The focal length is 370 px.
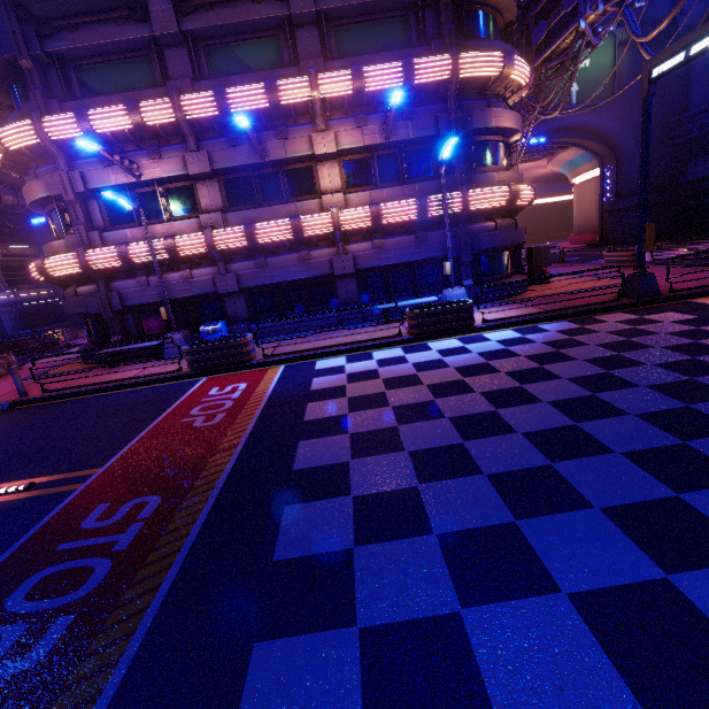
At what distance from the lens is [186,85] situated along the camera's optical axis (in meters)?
13.7

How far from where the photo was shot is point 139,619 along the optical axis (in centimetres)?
364

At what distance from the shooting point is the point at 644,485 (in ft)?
14.1

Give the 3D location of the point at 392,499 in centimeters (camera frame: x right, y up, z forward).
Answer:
(49, -188, 478)

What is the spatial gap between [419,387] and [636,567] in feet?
17.3

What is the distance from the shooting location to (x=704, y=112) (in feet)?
107

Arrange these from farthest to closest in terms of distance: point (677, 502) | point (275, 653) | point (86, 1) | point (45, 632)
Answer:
point (86, 1) > point (677, 502) > point (45, 632) > point (275, 653)

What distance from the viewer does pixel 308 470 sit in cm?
576

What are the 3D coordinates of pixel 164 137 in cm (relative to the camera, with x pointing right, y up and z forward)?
(-724, 830, 1406)

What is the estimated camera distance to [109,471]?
6785mm

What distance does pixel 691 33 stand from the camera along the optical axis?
9651 mm

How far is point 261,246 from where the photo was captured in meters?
15.1

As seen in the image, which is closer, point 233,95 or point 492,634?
point 492,634

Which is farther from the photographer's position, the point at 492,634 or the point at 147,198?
the point at 147,198

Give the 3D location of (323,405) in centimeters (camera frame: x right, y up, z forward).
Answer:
(-69, -114, 827)

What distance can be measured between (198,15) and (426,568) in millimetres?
18450

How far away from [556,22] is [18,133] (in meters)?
23.4

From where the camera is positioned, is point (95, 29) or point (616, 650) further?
point (95, 29)

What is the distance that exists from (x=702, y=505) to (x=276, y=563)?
461 cm

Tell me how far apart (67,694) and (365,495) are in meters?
3.26

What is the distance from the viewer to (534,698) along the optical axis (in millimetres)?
2532

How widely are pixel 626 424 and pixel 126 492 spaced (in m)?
7.93

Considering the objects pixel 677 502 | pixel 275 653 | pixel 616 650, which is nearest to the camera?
pixel 616 650
